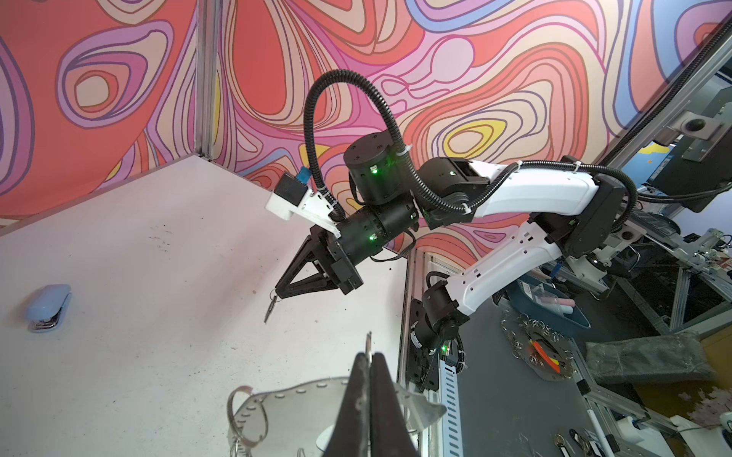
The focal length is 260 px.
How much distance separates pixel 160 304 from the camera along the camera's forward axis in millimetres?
433

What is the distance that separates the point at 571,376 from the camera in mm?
676

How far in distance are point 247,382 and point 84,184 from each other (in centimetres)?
52.9

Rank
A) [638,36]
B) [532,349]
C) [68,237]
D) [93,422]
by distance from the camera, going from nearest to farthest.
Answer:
1. [93,422]
2. [68,237]
3. [638,36]
4. [532,349]

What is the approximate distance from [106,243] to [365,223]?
0.503 metres

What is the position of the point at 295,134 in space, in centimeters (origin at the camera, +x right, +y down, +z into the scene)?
(-21.1, -24.7, 74.5)

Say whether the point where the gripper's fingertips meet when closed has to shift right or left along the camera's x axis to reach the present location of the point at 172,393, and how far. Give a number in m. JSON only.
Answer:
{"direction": "left", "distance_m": 0.272}

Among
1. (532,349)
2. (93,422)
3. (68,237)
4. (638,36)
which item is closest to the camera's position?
(93,422)

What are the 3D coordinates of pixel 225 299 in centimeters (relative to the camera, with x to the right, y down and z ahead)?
(-26.8, 13.2, 48.4)

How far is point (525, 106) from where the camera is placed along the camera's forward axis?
596 mm

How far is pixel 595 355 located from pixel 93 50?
3084 mm

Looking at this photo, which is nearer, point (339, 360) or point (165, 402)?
point (165, 402)

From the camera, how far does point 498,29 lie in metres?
0.537

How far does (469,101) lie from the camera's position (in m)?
0.610

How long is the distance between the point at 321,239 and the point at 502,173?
0.253m

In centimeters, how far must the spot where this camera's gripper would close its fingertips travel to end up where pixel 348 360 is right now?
43.7

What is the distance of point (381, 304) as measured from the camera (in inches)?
24.40

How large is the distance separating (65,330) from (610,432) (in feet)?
3.503

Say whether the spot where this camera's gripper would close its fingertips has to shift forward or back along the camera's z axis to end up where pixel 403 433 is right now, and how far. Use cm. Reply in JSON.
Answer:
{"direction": "back", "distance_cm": 3.3}

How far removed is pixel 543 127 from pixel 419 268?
46.2 centimetres

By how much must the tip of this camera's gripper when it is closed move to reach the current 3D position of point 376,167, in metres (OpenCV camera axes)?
(0.010, -0.113, 0.203)

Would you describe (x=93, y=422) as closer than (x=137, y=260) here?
Yes

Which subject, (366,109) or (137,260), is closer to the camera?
(137,260)

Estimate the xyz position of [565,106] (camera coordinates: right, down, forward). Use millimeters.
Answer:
(449, -252, 581)

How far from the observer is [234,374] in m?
0.401

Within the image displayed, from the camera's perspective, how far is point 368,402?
7.1 cm

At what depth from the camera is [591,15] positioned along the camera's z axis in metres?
0.500
